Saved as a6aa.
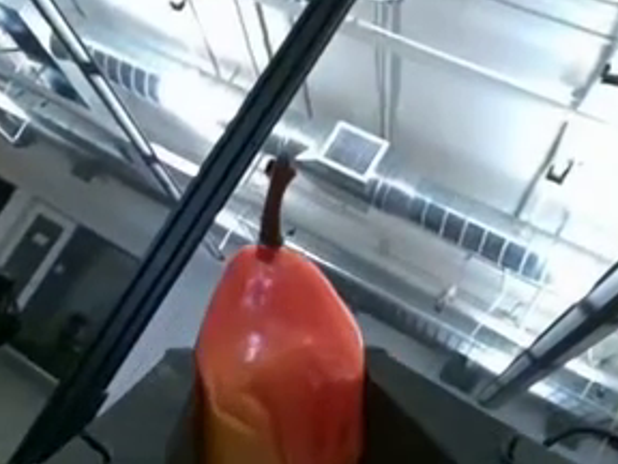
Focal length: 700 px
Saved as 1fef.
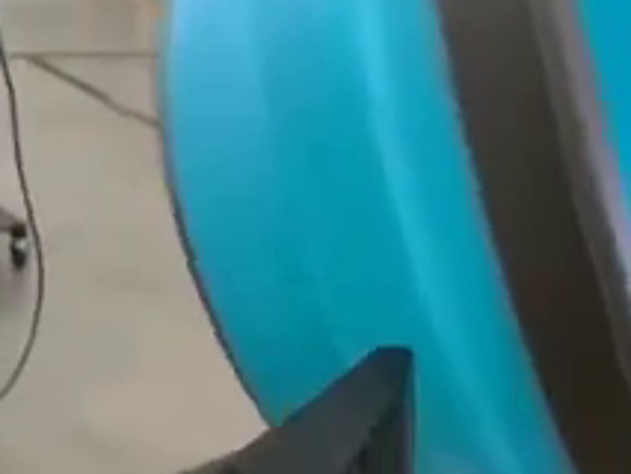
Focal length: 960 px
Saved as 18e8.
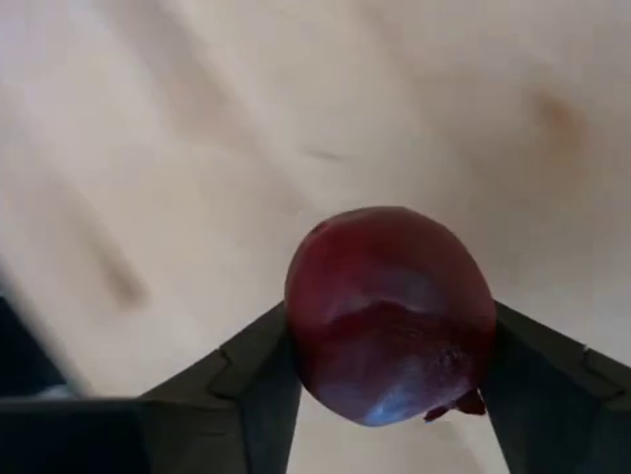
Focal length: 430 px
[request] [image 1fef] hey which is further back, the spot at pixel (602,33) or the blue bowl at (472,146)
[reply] the spot at pixel (602,33)
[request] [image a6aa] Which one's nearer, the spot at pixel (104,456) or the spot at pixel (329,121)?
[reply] the spot at pixel (104,456)
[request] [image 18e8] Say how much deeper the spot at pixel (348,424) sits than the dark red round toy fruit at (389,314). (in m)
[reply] 0.09 metres
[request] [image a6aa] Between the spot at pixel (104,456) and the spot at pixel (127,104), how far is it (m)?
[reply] 4.91 metres
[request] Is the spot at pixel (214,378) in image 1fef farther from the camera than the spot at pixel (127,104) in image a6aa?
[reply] nope
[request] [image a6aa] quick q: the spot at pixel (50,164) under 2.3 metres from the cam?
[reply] nope
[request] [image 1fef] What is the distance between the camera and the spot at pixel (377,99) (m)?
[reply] 0.10 metres
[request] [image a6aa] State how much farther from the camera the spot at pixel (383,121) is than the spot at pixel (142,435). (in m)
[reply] 3.93 metres
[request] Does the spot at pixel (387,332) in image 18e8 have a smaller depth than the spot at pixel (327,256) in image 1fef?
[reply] yep
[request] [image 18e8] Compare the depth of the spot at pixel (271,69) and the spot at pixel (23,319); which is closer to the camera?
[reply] the spot at pixel (271,69)
